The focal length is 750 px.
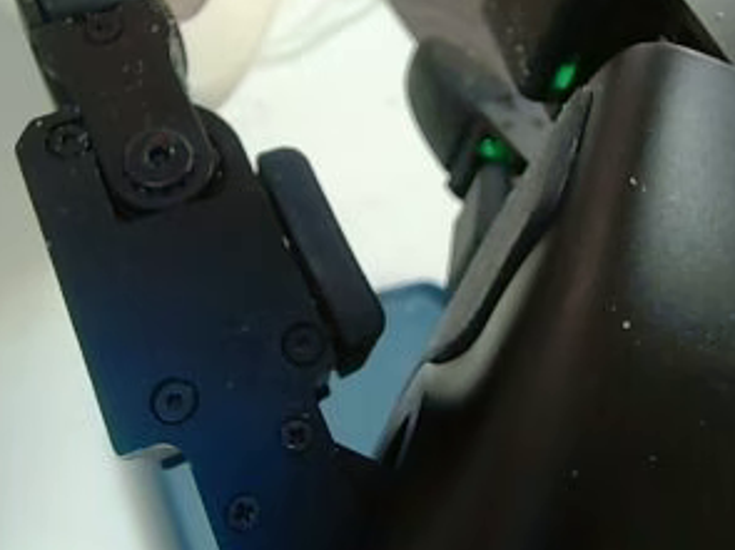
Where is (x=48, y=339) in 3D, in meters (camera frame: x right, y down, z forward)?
(-0.118, 0.024, 0.288)

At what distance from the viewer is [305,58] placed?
0.506 meters

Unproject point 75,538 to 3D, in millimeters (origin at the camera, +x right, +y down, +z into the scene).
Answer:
(-97, 88, 262)

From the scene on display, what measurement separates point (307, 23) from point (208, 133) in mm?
480

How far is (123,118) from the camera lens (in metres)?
0.079

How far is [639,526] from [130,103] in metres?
0.062

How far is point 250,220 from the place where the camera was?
77 mm

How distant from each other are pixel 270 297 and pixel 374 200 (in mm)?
415

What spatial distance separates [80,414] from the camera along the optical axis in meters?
0.282

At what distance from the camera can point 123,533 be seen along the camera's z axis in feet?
0.896

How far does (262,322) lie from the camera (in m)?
0.074

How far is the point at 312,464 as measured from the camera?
0.071 metres

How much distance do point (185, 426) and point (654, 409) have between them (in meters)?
0.041

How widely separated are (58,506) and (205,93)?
0.535 feet

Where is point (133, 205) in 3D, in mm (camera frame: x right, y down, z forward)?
(-23, -7, 76)

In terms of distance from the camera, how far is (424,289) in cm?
46.7

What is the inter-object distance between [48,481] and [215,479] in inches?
8.68

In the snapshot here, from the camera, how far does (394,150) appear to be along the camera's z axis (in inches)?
21.03
